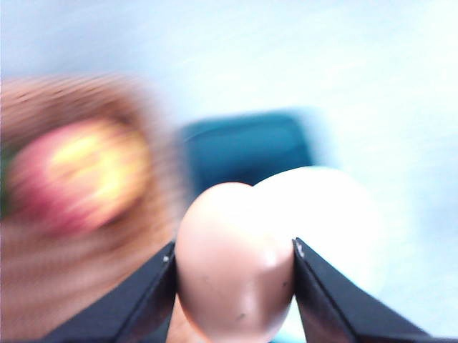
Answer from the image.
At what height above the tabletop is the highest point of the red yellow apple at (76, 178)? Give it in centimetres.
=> ~8.0cm.
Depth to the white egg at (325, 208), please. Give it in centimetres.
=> ~32.8cm.
